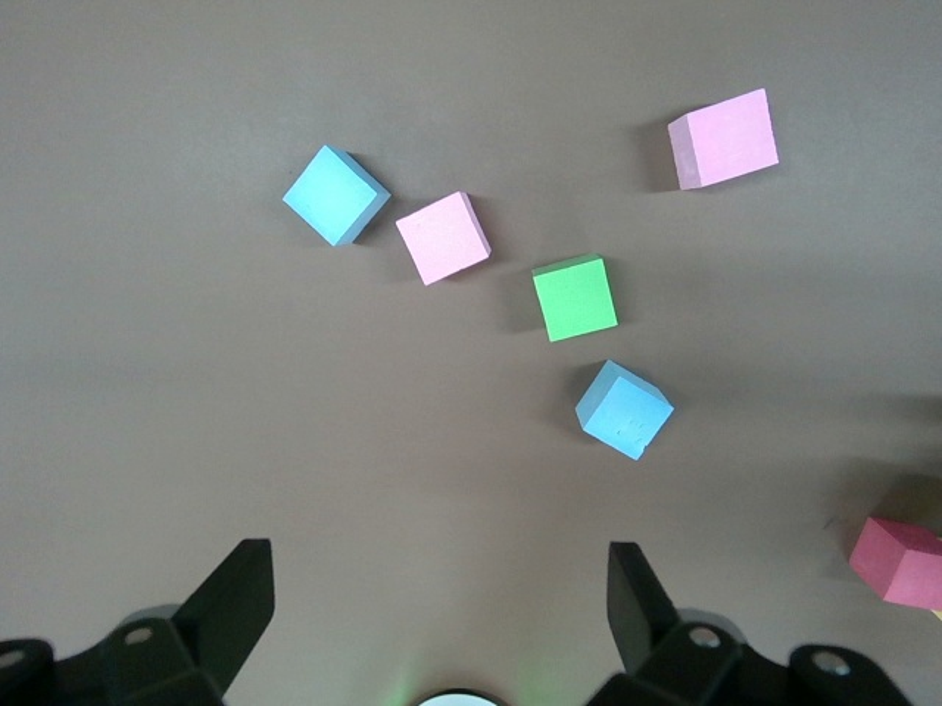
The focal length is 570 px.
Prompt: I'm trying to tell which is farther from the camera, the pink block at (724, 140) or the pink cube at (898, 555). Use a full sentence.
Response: From the camera's viewpoint, the farther of the pink block at (724, 140) and the pink cube at (898, 555) is the pink cube.

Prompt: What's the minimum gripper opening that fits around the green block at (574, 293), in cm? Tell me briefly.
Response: The green block at (574, 293) is approximately 6.0 centimeters in width.

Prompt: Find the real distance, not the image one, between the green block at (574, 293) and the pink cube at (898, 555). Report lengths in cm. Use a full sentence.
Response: The Euclidean distance from the green block at (574, 293) to the pink cube at (898, 555) measures 40.7 centimeters.

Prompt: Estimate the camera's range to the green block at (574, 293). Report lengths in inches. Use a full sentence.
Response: In this image, the depth of the green block at (574, 293) is roughly 19.3 inches.

